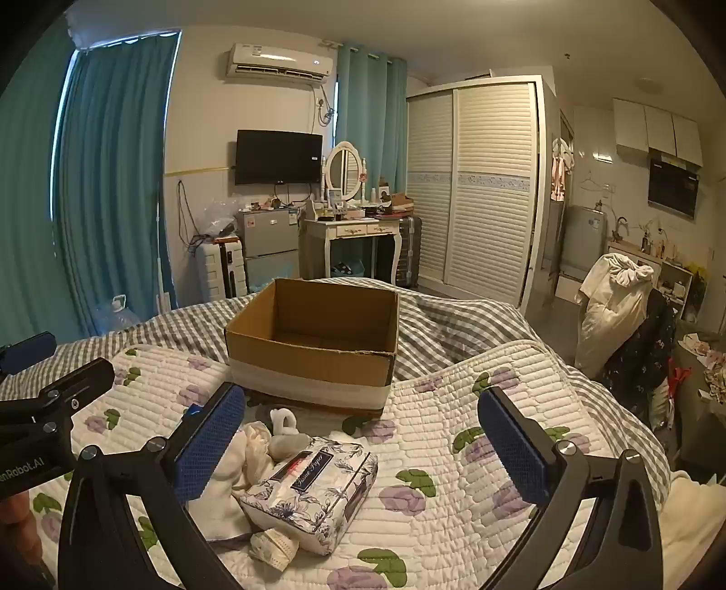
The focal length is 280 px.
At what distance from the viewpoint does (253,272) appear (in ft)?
5.795

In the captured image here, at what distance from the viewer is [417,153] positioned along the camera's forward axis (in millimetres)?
2510

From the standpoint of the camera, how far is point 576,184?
239.3 centimetres

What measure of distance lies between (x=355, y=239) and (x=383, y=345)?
2143 mm

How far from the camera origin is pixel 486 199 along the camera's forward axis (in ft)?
6.728

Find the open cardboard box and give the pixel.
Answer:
[313, 345]

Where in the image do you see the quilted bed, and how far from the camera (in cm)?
(454,454), 29.1 cm

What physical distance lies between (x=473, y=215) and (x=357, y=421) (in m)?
2.283

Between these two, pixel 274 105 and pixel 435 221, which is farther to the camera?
pixel 435 221

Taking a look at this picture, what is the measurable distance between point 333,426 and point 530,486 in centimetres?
31.8

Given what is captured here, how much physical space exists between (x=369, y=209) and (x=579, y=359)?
1.942 meters

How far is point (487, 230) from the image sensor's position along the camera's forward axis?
213.0cm

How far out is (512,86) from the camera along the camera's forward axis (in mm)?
1465

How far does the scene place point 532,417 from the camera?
290 mm

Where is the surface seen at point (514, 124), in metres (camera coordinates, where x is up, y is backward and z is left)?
(1.418, -1.618, -1.191)

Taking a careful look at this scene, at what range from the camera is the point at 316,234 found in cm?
207.7

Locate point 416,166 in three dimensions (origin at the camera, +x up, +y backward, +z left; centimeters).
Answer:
(140.8, -256.8, -55.1)

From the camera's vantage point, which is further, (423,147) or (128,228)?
(423,147)

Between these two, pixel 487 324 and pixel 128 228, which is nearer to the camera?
pixel 487 324
